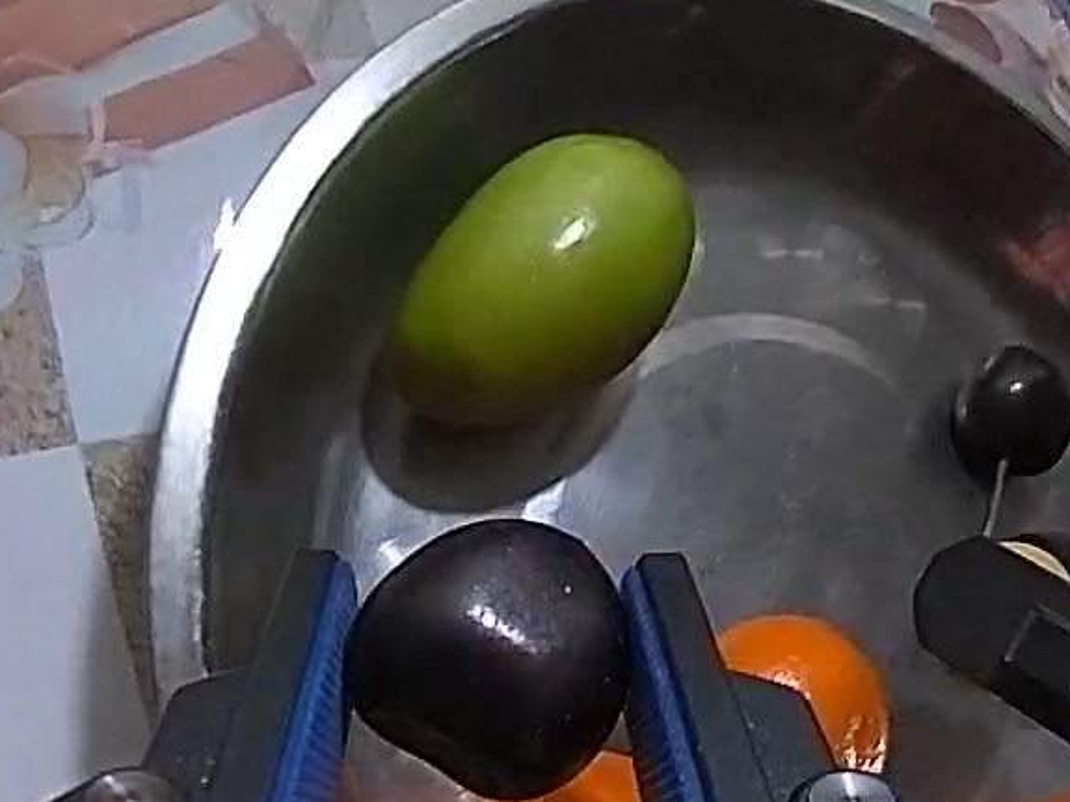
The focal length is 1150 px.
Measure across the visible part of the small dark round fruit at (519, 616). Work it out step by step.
Physical size ≈ 2.7 cm
Edges: (430, 762), (569, 535)
Size in the image = sqrt((569 - 430)^2 + (762 - 535)^2) = 266 px
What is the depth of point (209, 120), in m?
0.193
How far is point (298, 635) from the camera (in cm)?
10.1
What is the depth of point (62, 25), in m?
0.190
